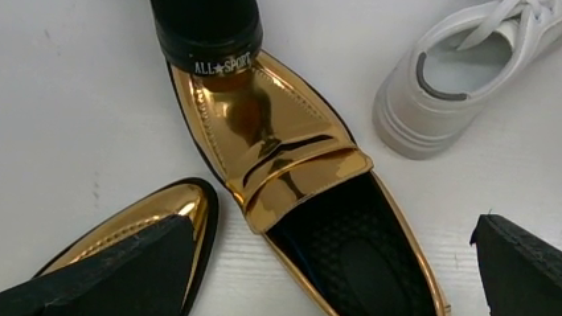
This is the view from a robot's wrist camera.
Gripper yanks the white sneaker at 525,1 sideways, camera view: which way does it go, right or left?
left

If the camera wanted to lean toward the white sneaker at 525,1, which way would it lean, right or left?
right

